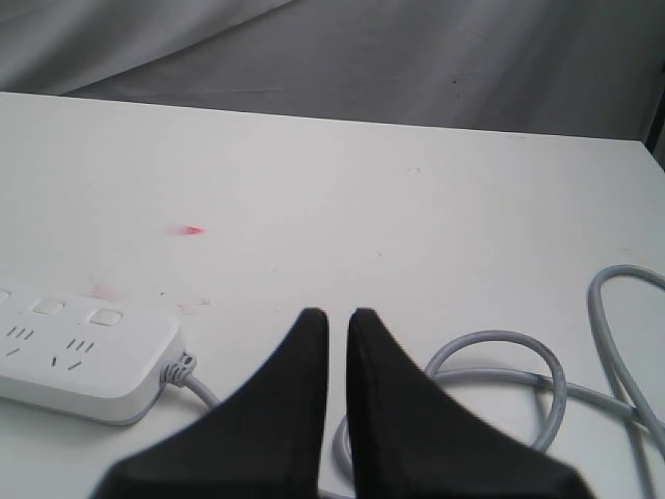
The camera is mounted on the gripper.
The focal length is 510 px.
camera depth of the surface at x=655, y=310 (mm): 394
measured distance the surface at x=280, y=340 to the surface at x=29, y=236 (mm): 260
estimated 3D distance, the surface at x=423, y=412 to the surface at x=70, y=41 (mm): 1406
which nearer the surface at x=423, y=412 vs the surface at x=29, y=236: surface at x=423, y=412
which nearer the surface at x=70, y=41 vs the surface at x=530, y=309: surface at x=530, y=309
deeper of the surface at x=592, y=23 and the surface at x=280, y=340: surface at x=592, y=23
